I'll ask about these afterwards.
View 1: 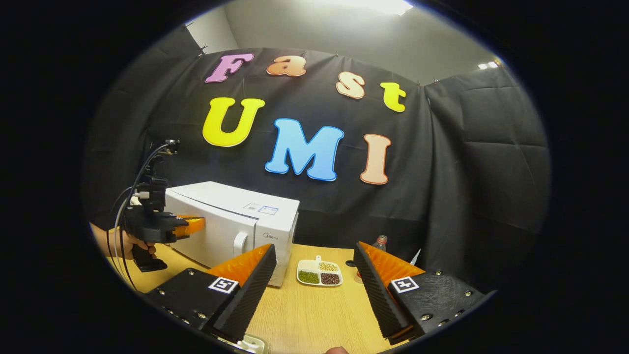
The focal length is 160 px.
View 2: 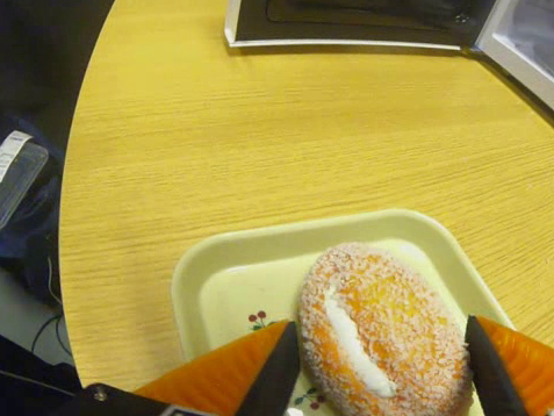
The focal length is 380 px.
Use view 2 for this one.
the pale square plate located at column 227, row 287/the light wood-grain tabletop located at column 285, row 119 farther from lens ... light wood-grain tabletop
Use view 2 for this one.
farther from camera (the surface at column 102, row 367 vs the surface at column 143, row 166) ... surface at column 143, row 166
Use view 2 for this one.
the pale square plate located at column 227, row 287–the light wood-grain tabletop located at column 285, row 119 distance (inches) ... 6.1
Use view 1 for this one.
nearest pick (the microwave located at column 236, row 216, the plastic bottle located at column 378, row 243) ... microwave
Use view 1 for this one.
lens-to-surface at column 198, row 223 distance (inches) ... 10.4
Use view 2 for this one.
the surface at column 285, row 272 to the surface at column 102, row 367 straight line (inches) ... 4.3
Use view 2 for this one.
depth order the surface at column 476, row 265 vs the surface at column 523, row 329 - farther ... surface at column 476, row 265
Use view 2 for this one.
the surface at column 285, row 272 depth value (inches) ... 7.4
